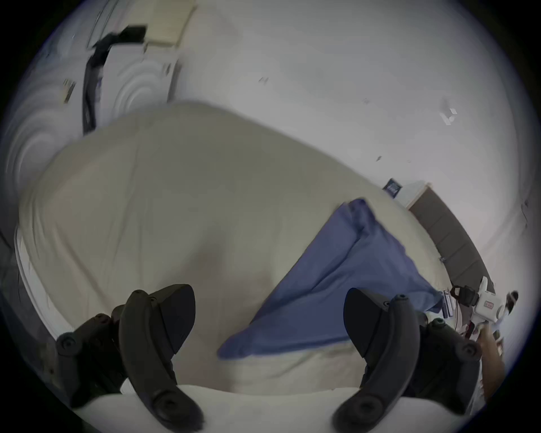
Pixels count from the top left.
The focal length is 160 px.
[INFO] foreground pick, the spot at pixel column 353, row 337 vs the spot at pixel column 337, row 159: The spot at pixel column 353, row 337
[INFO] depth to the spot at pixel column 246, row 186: 14.3 in
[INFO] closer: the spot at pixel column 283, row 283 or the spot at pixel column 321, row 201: The spot at pixel column 283, row 283
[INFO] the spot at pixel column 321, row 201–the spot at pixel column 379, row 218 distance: 13.5 in
